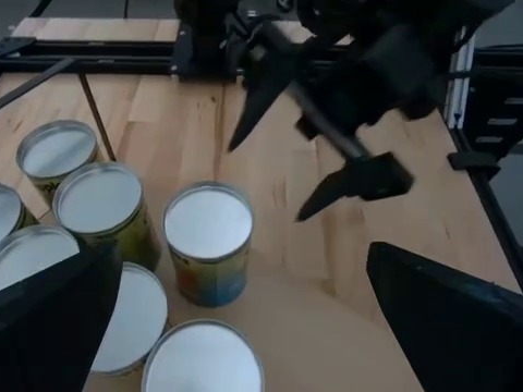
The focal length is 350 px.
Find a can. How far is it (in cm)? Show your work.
Location: (208, 216)
Opposite edges: (168, 244), (248, 244)
Apparent size = 248 - 168 = 80 px
Real size: about 5.6 cm
Depth = focal length * real size / apparent size = 350 * 5.6 / 80 = 24.5 cm
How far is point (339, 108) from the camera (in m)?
0.296
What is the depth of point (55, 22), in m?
0.705
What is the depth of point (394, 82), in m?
0.245
